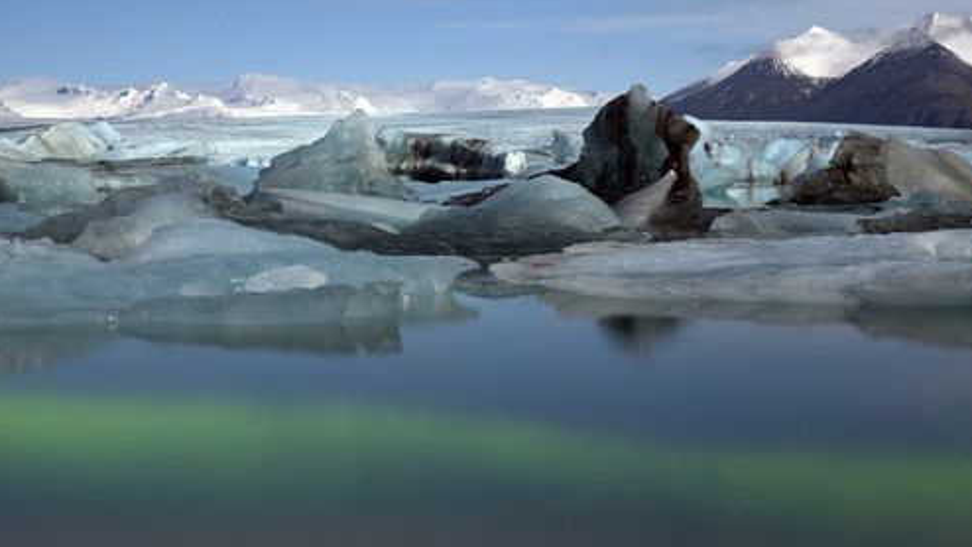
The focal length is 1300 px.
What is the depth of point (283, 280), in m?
4.703
